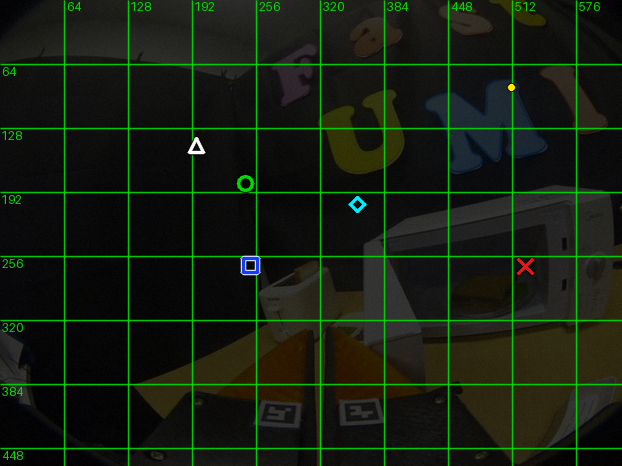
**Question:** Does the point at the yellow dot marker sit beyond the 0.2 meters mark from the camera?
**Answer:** yes

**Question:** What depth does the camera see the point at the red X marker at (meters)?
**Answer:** Estimated at 0.397 meters.

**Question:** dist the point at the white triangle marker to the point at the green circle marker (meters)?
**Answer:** Roughly 0.304 meters.

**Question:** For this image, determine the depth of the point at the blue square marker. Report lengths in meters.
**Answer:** About 1.104 meters.

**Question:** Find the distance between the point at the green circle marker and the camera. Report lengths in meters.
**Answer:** The camera is 1.174 meters from the point at the green circle marker.

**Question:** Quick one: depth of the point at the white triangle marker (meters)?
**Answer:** I'd estimate 0.989 meters.

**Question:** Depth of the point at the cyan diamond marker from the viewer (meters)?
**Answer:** That's 0.910 meters.

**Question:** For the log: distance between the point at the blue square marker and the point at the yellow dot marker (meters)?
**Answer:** Just about 1.244 meters.

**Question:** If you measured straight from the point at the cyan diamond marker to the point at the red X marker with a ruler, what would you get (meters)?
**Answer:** My estimate is 0.607 meters.

